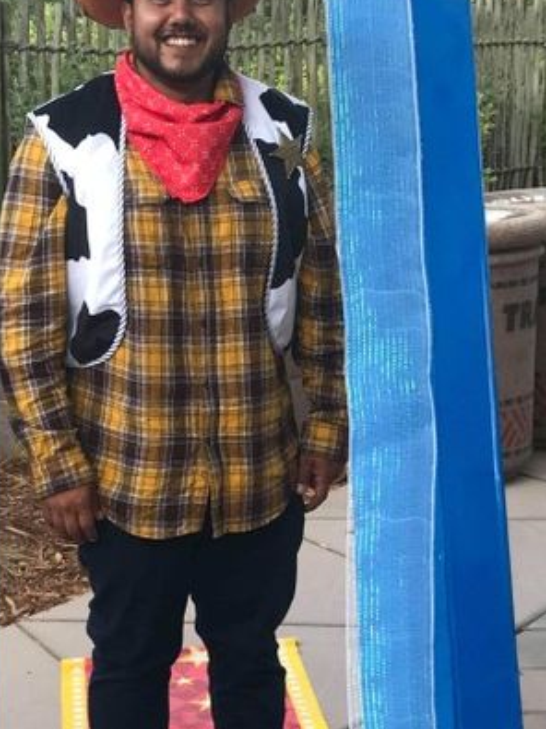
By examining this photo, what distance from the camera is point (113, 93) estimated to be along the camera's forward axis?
9.69 ft

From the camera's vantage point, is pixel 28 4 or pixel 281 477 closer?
pixel 281 477

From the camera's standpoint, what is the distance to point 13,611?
515cm

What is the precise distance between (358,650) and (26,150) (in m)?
1.11

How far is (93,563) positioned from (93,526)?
0.12 meters

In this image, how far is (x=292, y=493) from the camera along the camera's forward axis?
3142 mm

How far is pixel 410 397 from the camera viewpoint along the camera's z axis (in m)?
3.01

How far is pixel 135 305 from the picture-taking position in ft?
9.56

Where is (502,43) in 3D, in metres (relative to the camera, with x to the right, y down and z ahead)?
(1.28, -1.79, 9.37)

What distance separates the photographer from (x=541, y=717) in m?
4.37

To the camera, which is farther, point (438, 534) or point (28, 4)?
point (28, 4)

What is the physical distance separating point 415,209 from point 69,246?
2.11ft

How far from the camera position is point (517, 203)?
706 centimetres

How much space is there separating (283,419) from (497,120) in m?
6.53

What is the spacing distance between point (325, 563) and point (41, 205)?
294cm

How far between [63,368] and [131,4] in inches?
25.8

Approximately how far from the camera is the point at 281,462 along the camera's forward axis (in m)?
3.06

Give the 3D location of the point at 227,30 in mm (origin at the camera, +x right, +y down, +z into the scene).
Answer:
(-83, -594, 2952)

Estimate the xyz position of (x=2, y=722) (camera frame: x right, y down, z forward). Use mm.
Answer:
(-732, 969, 4258)

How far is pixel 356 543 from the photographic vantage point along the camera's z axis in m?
3.00
